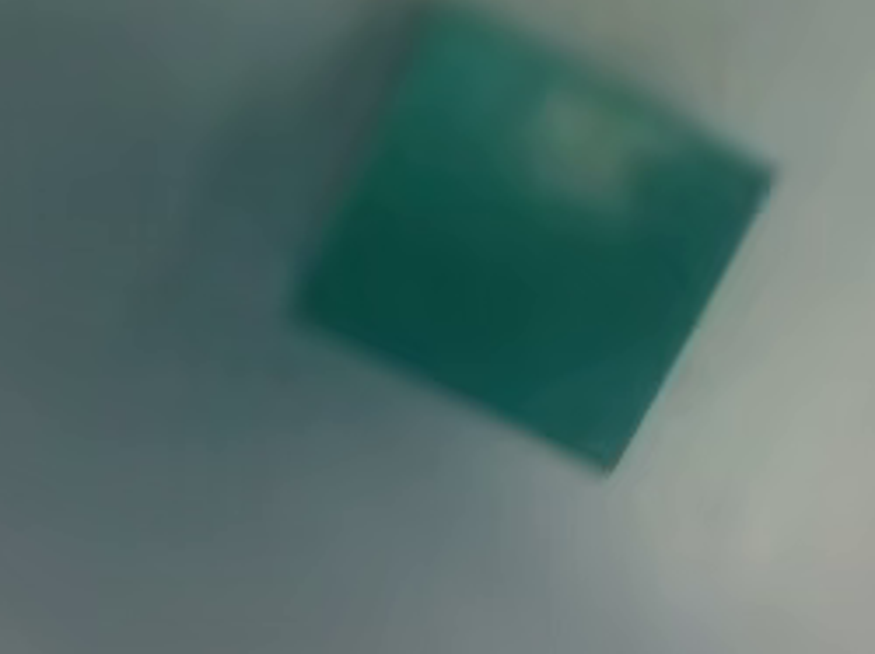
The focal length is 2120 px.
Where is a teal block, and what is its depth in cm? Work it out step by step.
Pixel: (537, 229)
Opposite edges: (365, 154), (698, 317)
Apparent size = √((698 − 365)² + (317 − 154)²) = 371 px
Real size ≈ 4.2 cm
Distance from the camera = focal length × real size ÷ apparent size = 2120 × 4.2 ÷ 371 = 24.0 cm
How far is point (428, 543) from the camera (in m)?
0.274
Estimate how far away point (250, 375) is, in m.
0.273
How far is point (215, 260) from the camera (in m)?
0.272
